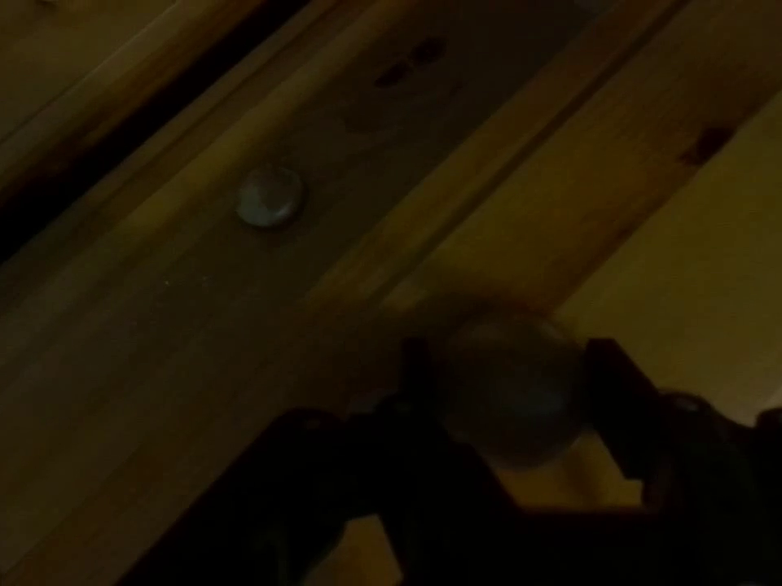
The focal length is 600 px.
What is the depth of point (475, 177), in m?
0.215
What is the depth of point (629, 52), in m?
0.225
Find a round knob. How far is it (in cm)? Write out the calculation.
Location: (515, 398)
Edge pixels: (504, 313), (515, 469)
Size in the image = √((515 − 504)² + (469 − 313)²) = 156 px
Actual size ≈ 4.6 cm
Distance = focal length × actual size / size in the image = 600 × 4.6 / 156 = 17.7 cm
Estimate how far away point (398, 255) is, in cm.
20.8
